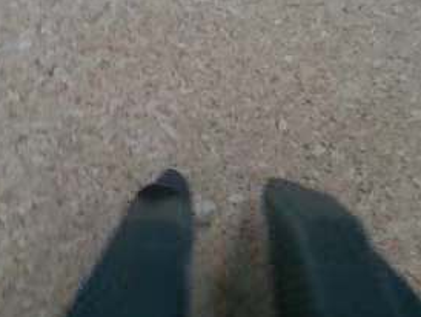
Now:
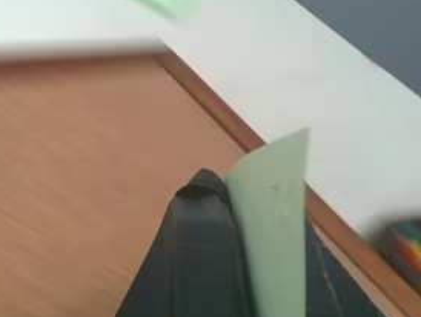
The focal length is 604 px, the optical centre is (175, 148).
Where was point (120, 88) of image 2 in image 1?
out of view
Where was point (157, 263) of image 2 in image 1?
on the gripper
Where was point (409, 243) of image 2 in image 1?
out of view
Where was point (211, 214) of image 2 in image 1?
on the gripper
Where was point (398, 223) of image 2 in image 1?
out of view
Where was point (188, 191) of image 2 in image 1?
on the gripper
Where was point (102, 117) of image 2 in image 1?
out of view
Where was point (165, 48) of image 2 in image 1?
out of view
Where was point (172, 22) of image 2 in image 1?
out of view
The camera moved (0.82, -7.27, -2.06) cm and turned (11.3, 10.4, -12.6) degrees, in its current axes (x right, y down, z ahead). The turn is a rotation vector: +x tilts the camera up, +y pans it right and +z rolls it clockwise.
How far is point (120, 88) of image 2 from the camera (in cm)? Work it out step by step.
Same point in image 1: out of view, so can't triangulate
Depth by eye ≈ 31.0 cm
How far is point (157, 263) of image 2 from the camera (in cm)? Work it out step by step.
Same point in image 1: it moves with the camera, so can't triangulate
Depth by eye ≈ 7.3 cm
